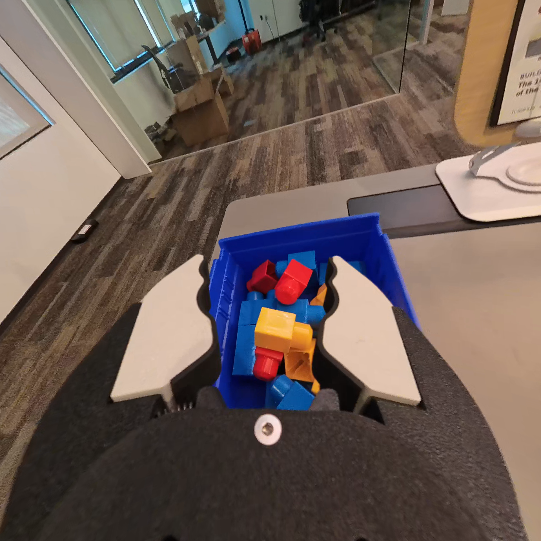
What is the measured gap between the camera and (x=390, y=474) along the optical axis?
44 millimetres

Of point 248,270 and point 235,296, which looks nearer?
point 235,296

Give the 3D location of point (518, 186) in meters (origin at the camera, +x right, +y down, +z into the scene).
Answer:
(0.381, -0.129, 0.349)

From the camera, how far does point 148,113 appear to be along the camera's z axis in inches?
133.10

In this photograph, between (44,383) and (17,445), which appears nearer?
(17,445)

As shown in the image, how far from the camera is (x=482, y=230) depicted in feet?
1.094

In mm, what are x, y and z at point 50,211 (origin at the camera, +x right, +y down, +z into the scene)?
(-2030, -547, 2095)

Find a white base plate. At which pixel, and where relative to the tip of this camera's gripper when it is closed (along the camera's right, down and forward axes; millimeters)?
(491, 187), offset (359, -126, 222)

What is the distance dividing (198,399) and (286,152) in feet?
7.767

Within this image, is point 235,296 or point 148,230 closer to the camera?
point 235,296

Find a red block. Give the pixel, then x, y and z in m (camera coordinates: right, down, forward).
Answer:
(266, 364), at (-0.004, 0.103, 0.247)

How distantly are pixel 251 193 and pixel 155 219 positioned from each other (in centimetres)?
92.4

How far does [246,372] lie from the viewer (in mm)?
269

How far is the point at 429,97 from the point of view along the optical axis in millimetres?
1964

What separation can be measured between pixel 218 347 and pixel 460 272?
0.361 meters

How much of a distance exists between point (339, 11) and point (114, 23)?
3.929m

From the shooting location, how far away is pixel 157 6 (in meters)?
3.937

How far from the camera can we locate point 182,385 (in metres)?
0.064

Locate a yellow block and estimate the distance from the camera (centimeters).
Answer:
[275, 329], 23.1 centimeters

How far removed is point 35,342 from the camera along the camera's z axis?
61.17 inches
